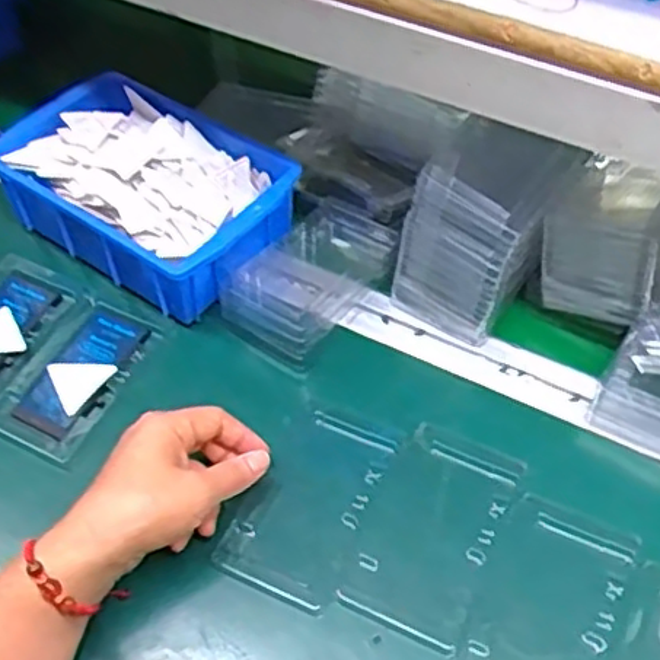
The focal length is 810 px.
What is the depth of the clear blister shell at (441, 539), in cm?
48.7
